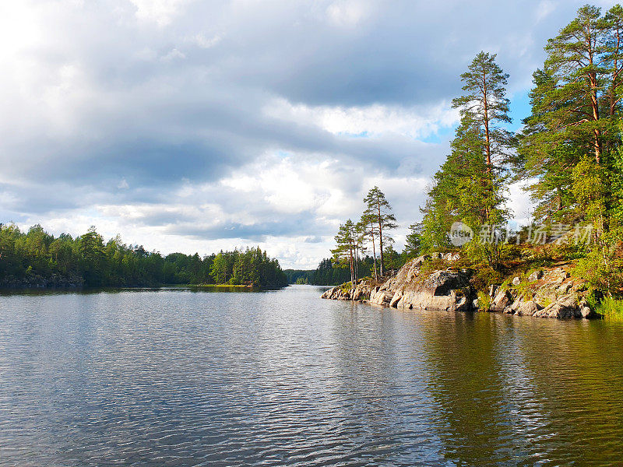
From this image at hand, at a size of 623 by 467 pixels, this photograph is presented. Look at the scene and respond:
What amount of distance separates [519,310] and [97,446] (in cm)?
3983

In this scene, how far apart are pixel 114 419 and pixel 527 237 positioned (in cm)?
5555

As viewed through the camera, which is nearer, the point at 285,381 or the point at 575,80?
the point at 285,381

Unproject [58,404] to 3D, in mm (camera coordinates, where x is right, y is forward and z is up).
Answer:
(-8398, 13297, -5663)

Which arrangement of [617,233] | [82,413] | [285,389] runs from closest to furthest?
1. [82,413]
2. [285,389]
3. [617,233]

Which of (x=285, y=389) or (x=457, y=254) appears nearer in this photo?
(x=285, y=389)

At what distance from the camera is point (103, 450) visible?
32.0ft

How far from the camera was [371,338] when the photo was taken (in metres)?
26.6

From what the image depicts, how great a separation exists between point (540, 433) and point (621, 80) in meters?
41.5

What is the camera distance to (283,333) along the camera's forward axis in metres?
29.8

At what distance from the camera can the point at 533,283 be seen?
42000 mm

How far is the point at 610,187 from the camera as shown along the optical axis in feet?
117

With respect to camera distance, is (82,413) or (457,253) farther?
(457,253)

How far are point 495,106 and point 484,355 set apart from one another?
141 feet

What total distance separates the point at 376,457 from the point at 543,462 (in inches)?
141

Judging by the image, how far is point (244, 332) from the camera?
99.0 ft

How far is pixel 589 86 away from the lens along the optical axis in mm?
39031

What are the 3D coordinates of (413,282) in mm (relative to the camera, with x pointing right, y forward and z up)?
(14061, 55531, -6842)

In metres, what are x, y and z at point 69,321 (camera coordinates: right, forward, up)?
(-21.22, 35.22, -7.76)

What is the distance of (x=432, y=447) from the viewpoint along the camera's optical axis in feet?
31.9

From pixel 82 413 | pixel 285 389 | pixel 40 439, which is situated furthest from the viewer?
pixel 285 389

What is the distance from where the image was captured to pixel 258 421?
38.3 ft

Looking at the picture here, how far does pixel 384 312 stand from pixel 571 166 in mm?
24969
